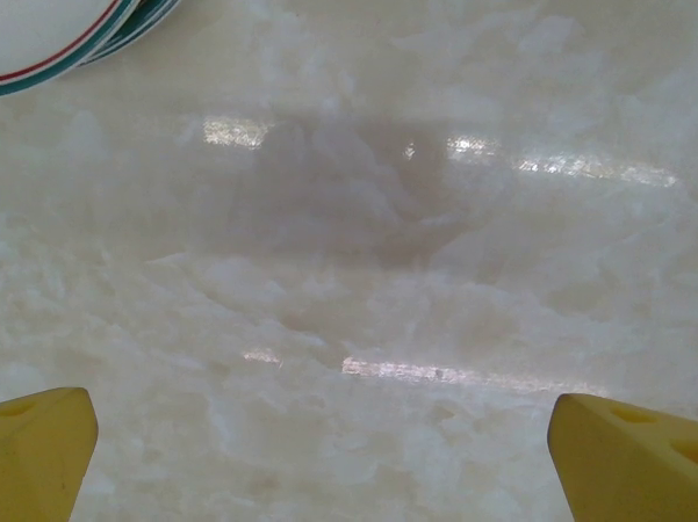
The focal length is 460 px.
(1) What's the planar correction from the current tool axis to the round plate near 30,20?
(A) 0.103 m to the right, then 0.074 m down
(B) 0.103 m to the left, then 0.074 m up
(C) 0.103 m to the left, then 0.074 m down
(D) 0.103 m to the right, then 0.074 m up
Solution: B
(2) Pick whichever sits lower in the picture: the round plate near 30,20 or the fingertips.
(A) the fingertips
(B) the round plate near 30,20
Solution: A
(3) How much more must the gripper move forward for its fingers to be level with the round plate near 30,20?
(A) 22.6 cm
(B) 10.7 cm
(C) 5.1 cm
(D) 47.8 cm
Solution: B
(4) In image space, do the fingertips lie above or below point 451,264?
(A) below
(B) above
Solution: A
